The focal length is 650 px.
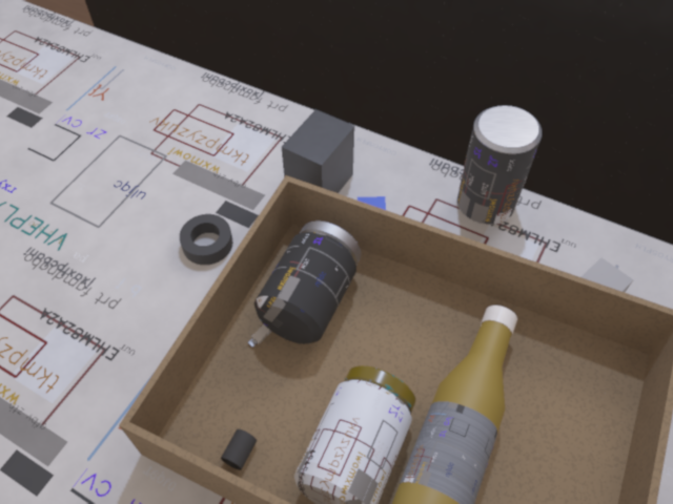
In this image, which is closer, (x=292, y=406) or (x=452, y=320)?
(x=292, y=406)

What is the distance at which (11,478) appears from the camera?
1.870 feet

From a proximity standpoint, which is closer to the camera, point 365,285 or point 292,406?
point 292,406

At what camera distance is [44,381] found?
0.624 m

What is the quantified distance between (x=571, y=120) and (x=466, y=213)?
0.403m

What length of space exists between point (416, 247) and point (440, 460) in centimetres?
22.5

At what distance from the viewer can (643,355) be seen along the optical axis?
0.641 m

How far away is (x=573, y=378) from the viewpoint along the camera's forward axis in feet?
2.055

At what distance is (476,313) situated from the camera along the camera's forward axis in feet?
2.188

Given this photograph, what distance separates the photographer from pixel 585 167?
108.4 cm

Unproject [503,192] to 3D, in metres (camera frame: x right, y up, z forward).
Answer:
(0.174, 0.062, 0.687)

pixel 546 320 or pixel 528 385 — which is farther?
pixel 546 320

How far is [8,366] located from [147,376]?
0.467 ft

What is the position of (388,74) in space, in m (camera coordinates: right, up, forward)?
(0.091, 0.313, 1.142)

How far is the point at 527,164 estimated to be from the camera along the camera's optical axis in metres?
0.662

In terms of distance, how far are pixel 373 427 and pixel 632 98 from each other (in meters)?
0.684

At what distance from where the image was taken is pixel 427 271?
692 millimetres
